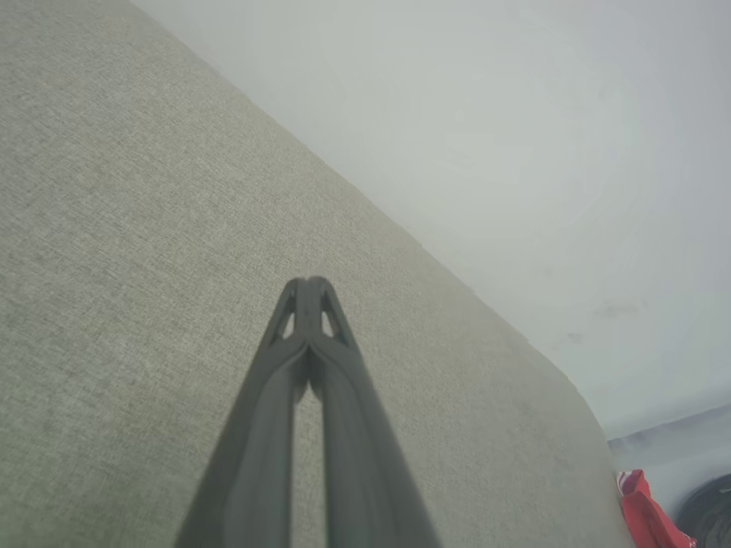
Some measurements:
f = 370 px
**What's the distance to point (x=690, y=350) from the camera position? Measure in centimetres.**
88.1 centimetres.

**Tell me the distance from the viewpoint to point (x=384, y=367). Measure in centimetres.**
28.2 centimetres.

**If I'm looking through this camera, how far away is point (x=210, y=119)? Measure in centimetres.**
30.4 centimetres.

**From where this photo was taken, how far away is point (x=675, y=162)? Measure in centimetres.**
63.3 centimetres.

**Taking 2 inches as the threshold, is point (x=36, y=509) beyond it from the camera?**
Yep.

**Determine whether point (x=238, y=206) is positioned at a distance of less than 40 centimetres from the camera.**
Yep.

